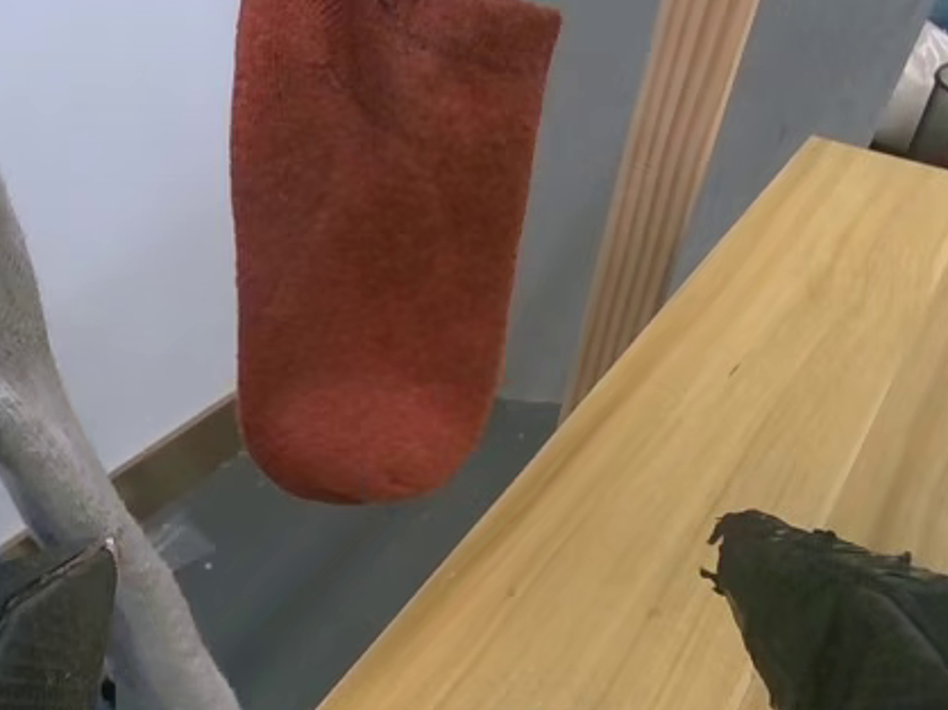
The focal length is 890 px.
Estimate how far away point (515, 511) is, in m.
0.302
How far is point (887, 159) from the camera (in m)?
0.506
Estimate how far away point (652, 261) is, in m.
0.513
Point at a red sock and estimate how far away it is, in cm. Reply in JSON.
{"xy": [388, 73], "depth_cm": 21.8}
